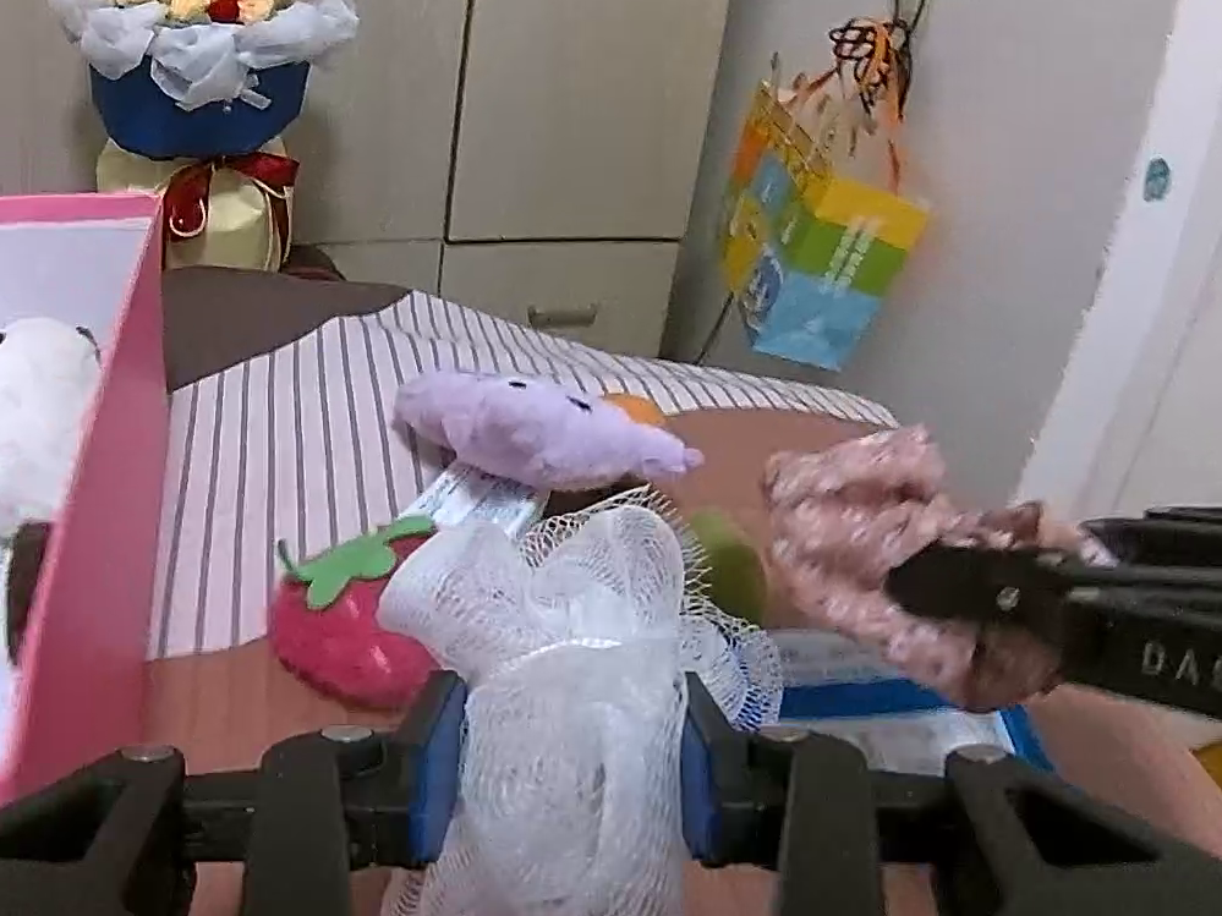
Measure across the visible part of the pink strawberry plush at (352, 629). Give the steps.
Real size ~ 5.2 cm
Edge pixels: (352, 538), (352, 706)
Size in the image = 706 - 538 = 168 px
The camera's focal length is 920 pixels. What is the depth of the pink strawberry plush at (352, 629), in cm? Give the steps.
Distance from the camera = focal length * real size / size in the image = 920 * 5.2 / 168 = 28.5 cm
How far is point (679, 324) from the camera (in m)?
1.360
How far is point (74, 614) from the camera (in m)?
0.165
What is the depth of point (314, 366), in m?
0.451
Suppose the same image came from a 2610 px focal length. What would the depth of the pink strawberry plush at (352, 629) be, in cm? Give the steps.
Distance from the camera = focal length * real size / size in the image = 2610 * 5.2 / 168 = 80.8 cm
